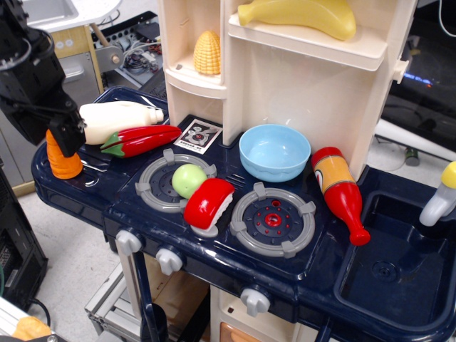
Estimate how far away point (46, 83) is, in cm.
38.2
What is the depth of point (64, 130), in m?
0.389
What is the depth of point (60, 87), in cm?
38.6
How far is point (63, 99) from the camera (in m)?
0.376
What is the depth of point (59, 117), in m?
0.382
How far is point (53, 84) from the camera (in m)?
0.390
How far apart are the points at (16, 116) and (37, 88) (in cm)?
5.2
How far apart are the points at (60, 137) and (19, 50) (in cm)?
8.2
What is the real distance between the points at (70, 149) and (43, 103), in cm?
5.2
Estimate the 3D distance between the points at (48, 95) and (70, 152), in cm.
5.9
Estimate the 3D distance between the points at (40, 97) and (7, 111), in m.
0.045
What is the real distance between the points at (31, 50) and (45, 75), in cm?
2.6
